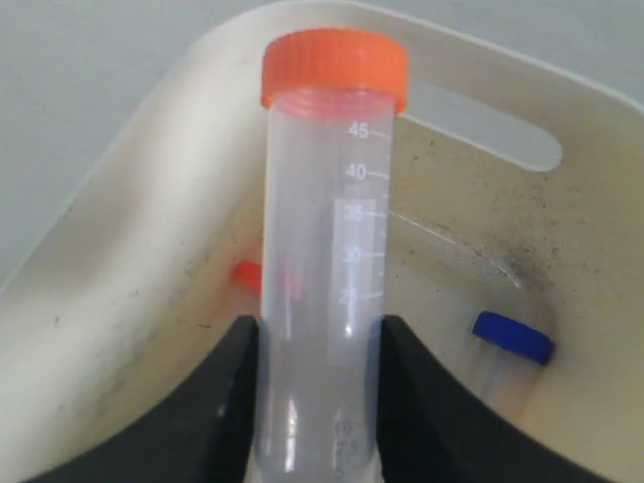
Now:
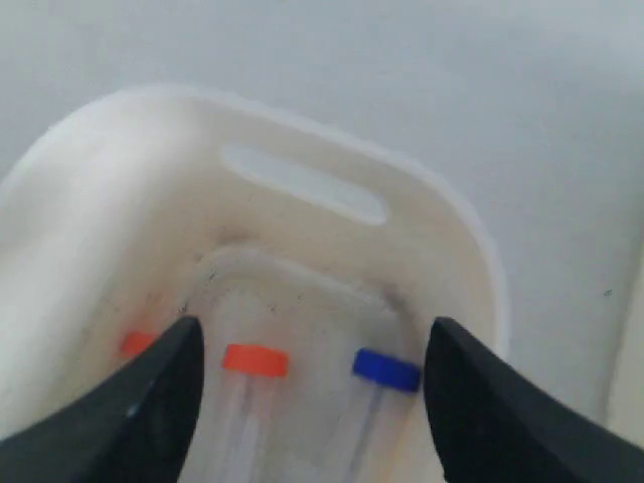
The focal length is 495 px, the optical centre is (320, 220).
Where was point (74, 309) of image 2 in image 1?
[202, 228]
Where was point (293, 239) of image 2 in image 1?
[421, 188]
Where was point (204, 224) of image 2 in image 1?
hidden
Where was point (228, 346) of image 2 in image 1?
hidden
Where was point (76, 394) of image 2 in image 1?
[188, 316]
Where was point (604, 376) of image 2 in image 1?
out of view
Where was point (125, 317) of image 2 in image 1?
[240, 247]
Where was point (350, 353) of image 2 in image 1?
[464, 317]
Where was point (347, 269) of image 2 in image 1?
[473, 227]
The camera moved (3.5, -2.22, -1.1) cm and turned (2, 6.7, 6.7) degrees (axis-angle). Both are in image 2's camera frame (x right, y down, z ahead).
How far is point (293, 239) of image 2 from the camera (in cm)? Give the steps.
In image 1: (421, 188)
Lens distortion: small
Without the rotation = (421, 188) rotated by (-2, -6.7, -6.7) degrees = (359, 198)
Parallax in x = 359 - 293 = 66 px
Pixels from centre = 359 - 320 = 39 px
Depth = (focal length × move right - pixels from centre × move ahead) / parallax = (495 × 3.5 - 39 × (-1.1)) / 66 = (1732.5 - (-42.9)) / 66 = 1775.4 / 66 = 26.9 cm
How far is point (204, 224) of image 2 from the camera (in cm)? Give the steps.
In image 1: hidden, so can't triangulate
Estimated depth ≈ 28.0 cm
